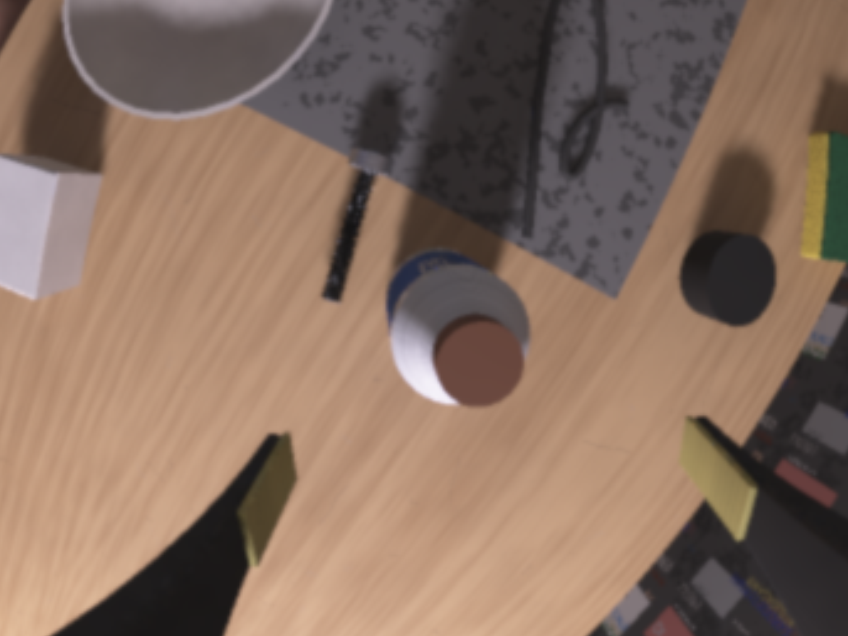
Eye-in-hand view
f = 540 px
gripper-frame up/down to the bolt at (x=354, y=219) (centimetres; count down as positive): -4
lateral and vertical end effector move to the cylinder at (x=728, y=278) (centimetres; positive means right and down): (15, -1)
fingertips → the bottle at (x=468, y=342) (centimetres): 6
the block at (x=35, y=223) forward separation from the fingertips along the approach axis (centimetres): 10
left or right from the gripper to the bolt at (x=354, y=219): left
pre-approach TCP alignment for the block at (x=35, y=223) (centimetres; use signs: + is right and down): (-21, -5)
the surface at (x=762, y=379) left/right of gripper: right
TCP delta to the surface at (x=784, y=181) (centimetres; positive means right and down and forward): (22, -7, 21)
